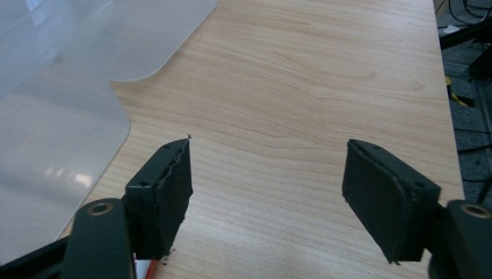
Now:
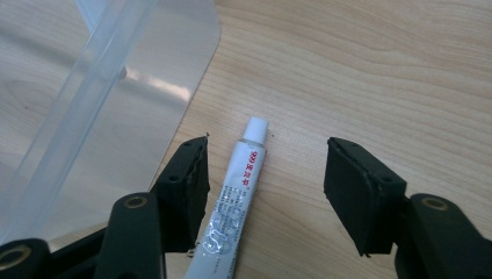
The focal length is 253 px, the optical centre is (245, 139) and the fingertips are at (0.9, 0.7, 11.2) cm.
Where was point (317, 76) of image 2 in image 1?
[220, 163]
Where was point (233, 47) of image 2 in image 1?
[141, 141]
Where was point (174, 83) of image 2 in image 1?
[75, 172]
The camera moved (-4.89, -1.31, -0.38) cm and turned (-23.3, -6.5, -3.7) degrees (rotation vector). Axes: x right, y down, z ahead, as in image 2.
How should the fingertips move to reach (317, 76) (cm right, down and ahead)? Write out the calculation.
In image 1: (220, 163)
Lens distortion: small
Without the rotation = (220, 163) rotated by (23.3, 6.5, 3.7) degrees = (251, 57)
Parallax in x = 251 - 317 = -66 px
Pixels from centre = 251 - 245 = 6 px
Depth = (focal length * move right - pixels from centre * move ahead) / parallax = (253 * (-4.89) - 6 * (-0.38)) / (-66) = (-1237.17 - (-2.28)) / (-66) = -1234.89 / (-66) = 18.7 cm
Right of the camera = (x - centre x) * depth / focal length = (317 - 245) * 18.7 / 253 = 5.3 cm
Down from the camera = (y - centre y) * depth / focal length = (76 - 139) * 18.7 / 253 = -4.7 cm
From the fingertips = (right, down, depth) - fingertips = (5.3, -4.7, 18.7) - (0.9, 0.7, 11.2) = (4.4, -5.4, 7.5) cm
Between the fingers? no
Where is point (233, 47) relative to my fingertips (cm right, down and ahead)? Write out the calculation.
In image 1: (141, 141)
Lens distortion: small
Without the rotation = (141, 141) rotated by (23.3, 6.5, 3.7) degrees = (170, 28)
Parallax in x = 170 - 233 = -63 px
Pixels from centre = 170 - 245 = -75 px
Depth = (focal length * move right - pixels from centre * move ahead) / parallax = (253 * (-4.89) - (-75) * (-0.38)) / (-63) = (-1237.17 - 28.5) / (-63) = -1265.67 / (-63) = 20.1 cm
Right of the camera = (x - centre x) * depth / focal length = (233 - 245) * 20.1 / 253 = -1.0 cm
Down from the camera = (y - centre y) * depth / focal length = (47 - 139) * 20.1 / 253 = -7.3 cm
From the fingertips = (right, down, depth) - fingertips = (-1.0, -7.3, 20.1) - (0.9, 0.7, 11.2) = (-1.9, -8.0, 8.9) cm
Between the fingers? no
